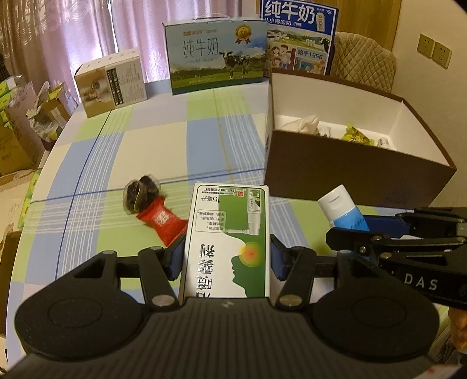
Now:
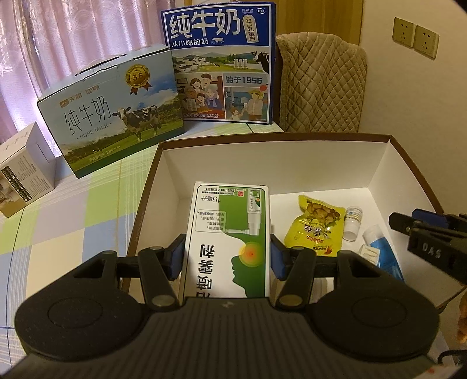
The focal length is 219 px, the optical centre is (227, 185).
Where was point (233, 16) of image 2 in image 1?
[311, 11]
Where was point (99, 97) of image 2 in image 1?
[214, 38]
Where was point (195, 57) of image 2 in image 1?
[279, 32]
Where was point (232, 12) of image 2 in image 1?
[310, 8]
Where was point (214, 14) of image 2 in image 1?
[298, 6]
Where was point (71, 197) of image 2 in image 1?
[169, 105]
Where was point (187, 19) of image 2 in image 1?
[279, 5]
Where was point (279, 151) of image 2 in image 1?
[337, 90]
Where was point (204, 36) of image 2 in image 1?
[289, 20]
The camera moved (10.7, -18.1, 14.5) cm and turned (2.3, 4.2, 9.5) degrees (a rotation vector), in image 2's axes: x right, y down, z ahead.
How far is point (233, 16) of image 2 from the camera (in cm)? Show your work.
Match in image 1: (311, 11)
Lens distortion: too large to triangulate
Depth by eye: about 31.9 cm
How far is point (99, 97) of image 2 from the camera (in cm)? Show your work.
Match in image 1: (214, 38)
Lens distortion: too large to triangulate
Depth by eye: about 32.9 cm
